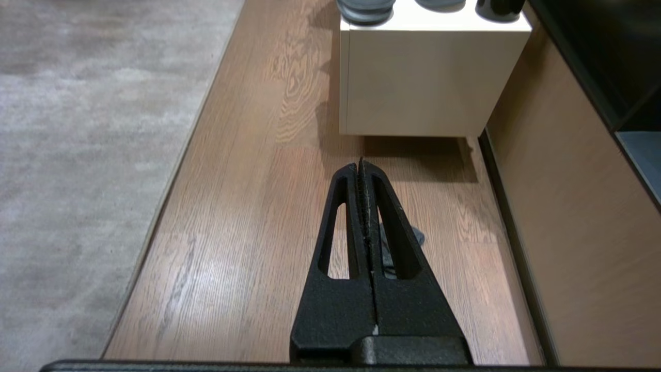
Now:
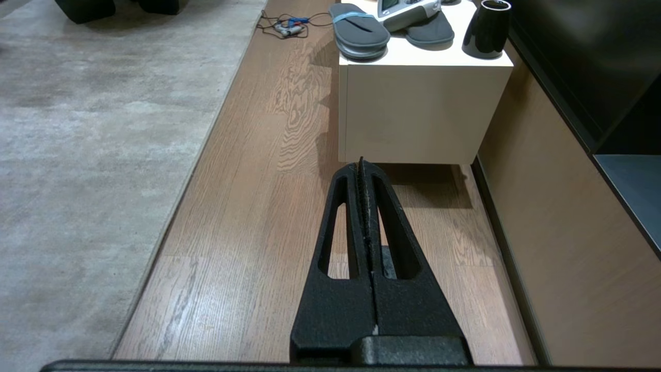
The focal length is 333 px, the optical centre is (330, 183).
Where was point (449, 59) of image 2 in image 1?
[460, 23]
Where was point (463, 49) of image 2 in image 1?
[477, 11]
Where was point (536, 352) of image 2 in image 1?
[536, 324]
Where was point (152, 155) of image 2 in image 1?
[144, 127]
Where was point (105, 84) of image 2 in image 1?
[92, 50]
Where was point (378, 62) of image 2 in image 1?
[382, 26]
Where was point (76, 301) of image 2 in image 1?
[74, 279]
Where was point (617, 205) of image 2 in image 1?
[638, 187]
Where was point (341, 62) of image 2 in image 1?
[342, 26]
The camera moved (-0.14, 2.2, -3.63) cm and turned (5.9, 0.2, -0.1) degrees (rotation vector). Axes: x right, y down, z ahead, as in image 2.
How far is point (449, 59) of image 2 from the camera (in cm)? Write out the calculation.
Match in image 1: (460, 23)
Lens distortion: small
With the camera's turn undone = (460, 23) rotated by (-5.9, -0.2, 0.1) degrees = (453, 64)
Shift in y = 64 - 59 = 5 px, too small to triangulate
Depth by eye ~ 74.7 cm
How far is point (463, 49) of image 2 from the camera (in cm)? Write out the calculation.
Match in image 1: (477, 11)
Lens distortion: small
With the camera's turn undone = (477, 11) rotated by (-5.9, -0.2, 0.1) degrees = (469, 53)
Shift in x = 469 - 463 = 6 px, too small to triangulate
Depth by eye ~ 76.8 cm
